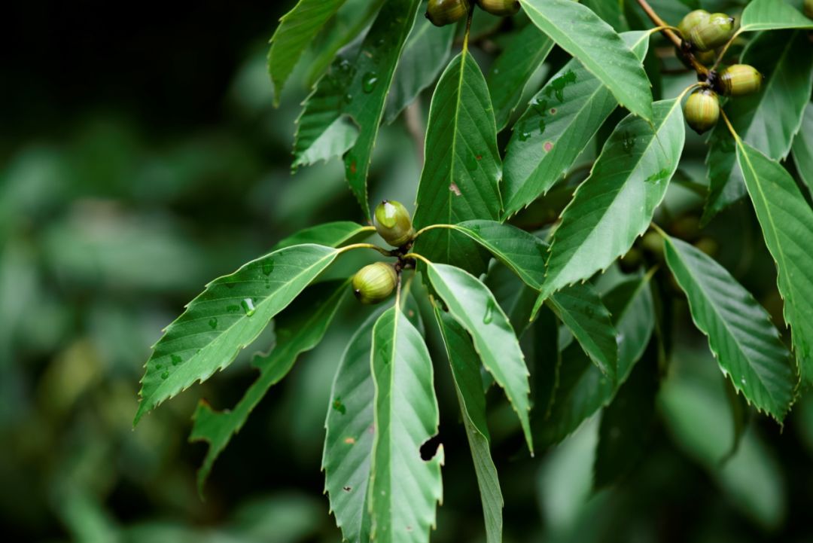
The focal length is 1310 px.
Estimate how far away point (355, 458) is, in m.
0.476
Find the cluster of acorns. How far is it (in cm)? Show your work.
Location: (717, 83)
Edges: (710, 13), (715, 123)
Span in the image = √((715 − 710)² + (123 − 13)²) = 110 px
True span ≈ 4.1 cm
Depth = focal length × true span ÷ span in the image = 1310 × 4.1 ÷ 110 = 48.8 cm
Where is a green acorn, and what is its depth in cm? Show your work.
Location: (712, 32)
Edges: (692, 44), (733, 19)
Span in the image = √((733 − 692)² + (44 − 19)²) = 48 px
True span ≈ 1.8 cm
Depth = focal length × true span ÷ span in the image = 1310 × 1.8 ÷ 48 = 49.1 cm
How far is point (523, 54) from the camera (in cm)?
50.1
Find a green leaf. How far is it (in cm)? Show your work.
Location: (458, 164)
Edges: (452, 263), (467, 50)
Span in the image = √((467 − 452)² + (263 − 50)²) = 214 px
True span ≈ 7.7 cm
Depth = focal length × true span ÷ span in the image = 1310 × 7.7 ÷ 214 = 47.1 cm
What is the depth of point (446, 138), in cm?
47.2
